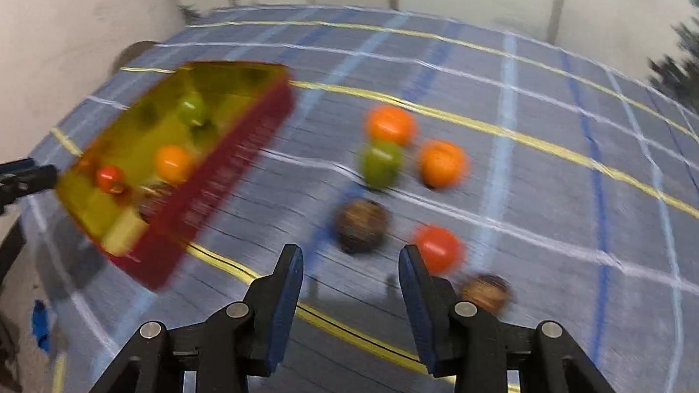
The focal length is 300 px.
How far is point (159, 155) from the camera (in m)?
0.230
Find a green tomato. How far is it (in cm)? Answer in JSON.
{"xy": [380, 158], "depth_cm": 20.7}
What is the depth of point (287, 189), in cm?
23.1
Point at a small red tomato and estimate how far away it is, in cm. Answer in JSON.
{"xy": [109, 176], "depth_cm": 22.8}
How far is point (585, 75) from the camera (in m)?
0.354
